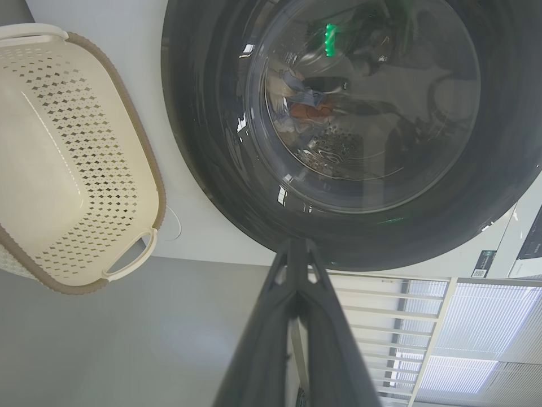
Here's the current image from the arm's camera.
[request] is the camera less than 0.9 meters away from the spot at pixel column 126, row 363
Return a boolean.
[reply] true
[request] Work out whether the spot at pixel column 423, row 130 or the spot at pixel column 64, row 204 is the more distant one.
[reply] spot at pixel column 64, row 204
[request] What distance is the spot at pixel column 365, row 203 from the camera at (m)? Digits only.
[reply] 0.394
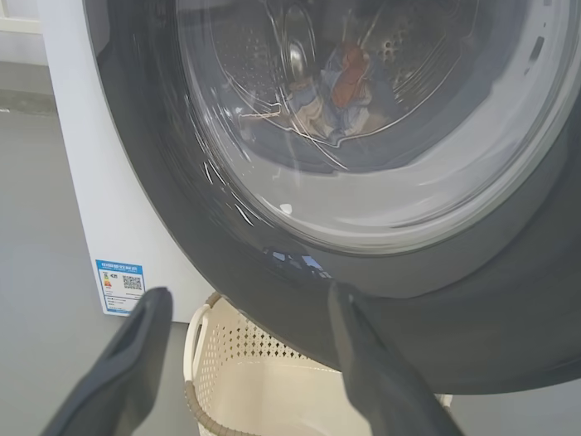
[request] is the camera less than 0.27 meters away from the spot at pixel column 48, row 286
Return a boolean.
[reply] false
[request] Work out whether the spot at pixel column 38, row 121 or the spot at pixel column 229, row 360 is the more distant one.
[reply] spot at pixel column 38, row 121
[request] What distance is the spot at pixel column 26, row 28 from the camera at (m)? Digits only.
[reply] 1.023
